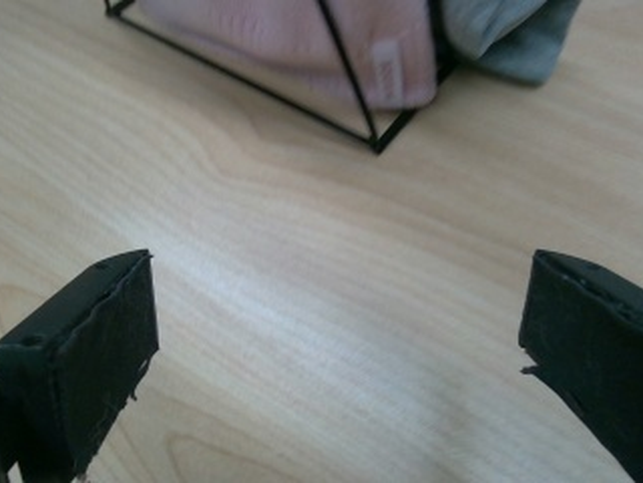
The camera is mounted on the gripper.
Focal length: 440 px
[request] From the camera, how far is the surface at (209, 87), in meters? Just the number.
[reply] 0.217
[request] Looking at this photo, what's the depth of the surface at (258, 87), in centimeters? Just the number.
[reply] 21.5
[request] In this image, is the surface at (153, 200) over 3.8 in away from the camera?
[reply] Yep
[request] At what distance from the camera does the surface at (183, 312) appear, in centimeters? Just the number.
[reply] 15.9
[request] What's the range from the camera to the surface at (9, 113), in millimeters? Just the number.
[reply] 217
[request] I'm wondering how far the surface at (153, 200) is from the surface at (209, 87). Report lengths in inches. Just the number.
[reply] 2.7
